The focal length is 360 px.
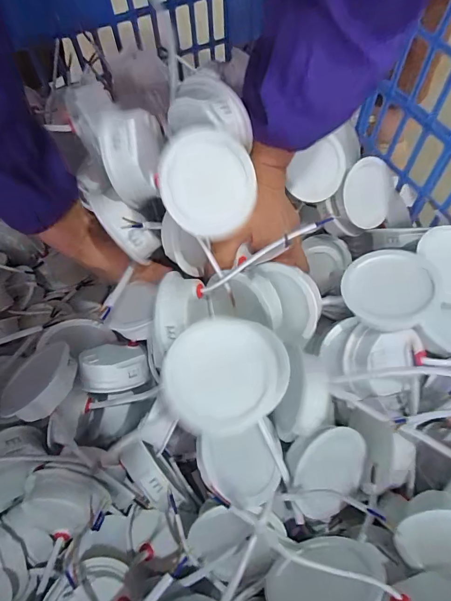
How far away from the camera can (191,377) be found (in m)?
0.225

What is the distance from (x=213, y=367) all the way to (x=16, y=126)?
0.231 metres

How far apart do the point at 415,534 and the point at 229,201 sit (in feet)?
0.823

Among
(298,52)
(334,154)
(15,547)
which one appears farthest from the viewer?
(334,154)

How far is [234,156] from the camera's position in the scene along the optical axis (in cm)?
26.1

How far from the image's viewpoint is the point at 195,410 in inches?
8.73

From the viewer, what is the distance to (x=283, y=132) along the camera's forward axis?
0.277 metres

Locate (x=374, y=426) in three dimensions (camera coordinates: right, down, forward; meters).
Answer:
(0.116, 0.099, 0.284)

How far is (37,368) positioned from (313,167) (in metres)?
0.326

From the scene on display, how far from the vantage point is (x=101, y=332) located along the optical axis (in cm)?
35.6

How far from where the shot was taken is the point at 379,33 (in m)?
0.247

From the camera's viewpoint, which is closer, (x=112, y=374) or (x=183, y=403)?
(x=183, y=403)

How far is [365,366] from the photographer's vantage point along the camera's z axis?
0.287 metres

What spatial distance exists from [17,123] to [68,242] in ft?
0.314

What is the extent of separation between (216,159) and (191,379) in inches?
6.01

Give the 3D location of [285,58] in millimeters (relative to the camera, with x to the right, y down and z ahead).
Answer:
(42, -170, 254)

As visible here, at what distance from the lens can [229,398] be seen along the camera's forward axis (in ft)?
0.732

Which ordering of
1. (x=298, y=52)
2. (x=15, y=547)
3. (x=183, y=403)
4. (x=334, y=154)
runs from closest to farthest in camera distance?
1. (x=183, y=403)
2. (x=298, y=52)
3. (x=15, y=547)
4. (x=334, y=154)

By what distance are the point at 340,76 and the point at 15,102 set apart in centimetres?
23.5

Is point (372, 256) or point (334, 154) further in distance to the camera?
point (334, 154)

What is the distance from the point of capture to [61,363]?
0.300m

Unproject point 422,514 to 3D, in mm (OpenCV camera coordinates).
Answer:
(122, 132, 224)

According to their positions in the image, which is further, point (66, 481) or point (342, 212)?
point (342, 212)
